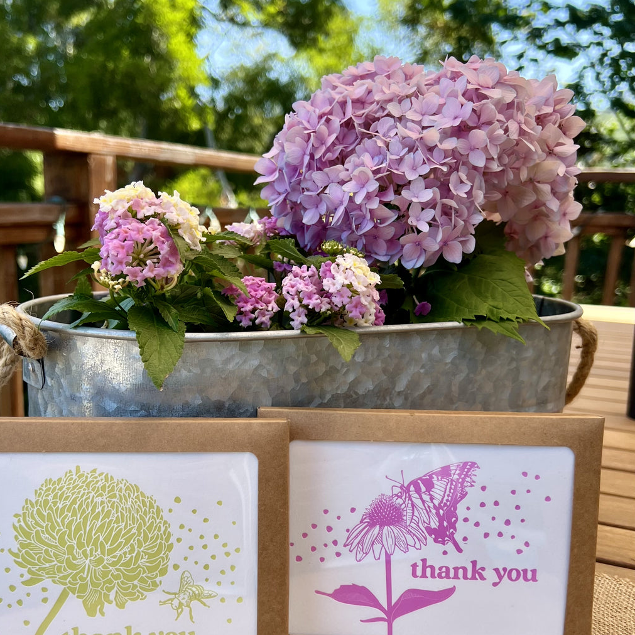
- Tell me the distance from the camera to the spot at pixel <441, 184>.
- about 50.9 centimeters
- Checking: how far is the kraft paper box at pixel <104, 554> from my camera right now?
- about 45.1 centimeters
- If I'm looking through this camera, how far away is the metal tub rim at pixel <220, 338>?
- about 47.3 centimeters
